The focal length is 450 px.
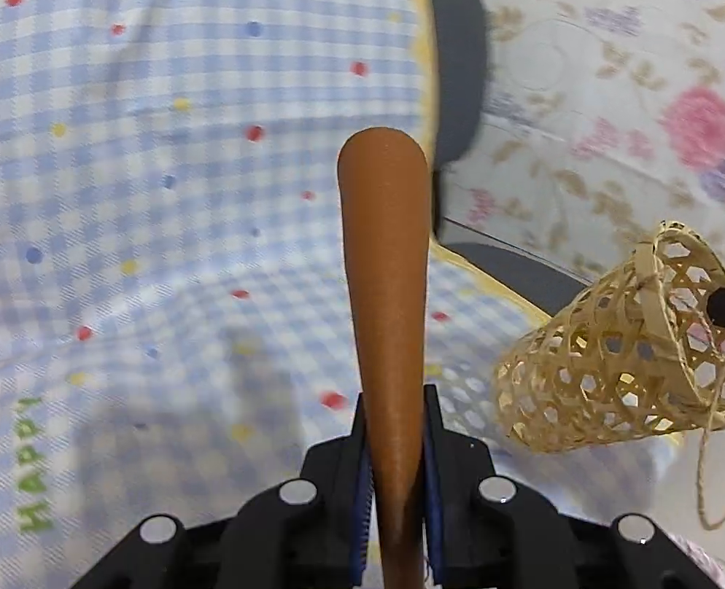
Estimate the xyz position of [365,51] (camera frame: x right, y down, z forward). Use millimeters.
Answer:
(-1, -247, 410)

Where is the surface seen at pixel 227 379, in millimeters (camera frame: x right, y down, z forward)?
(-89, 55, 284)

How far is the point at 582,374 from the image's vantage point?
0.17 meters

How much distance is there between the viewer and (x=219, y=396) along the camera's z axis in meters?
0.27

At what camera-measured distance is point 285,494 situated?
0.245 ft

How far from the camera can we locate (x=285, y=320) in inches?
14.05

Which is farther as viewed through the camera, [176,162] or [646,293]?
[176,162]

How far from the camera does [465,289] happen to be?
1.437 feet

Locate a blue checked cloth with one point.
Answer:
[141, 98]

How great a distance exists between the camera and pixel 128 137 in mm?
307

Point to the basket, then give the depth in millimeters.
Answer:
[607, 375], 155 millimeters

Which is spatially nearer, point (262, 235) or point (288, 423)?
point (288, 423)

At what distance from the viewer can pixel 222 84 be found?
342 mm

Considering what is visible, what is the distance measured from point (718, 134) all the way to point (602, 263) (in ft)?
0.85

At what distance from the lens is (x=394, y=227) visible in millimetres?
78

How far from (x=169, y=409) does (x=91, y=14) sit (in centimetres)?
29.2

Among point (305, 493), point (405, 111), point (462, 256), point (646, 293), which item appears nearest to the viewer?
point (305, 493)

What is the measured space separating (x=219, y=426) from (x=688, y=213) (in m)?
0.60

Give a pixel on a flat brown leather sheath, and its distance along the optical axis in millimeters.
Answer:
(385, 259), 78 millimeters

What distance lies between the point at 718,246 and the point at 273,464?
0.60 m
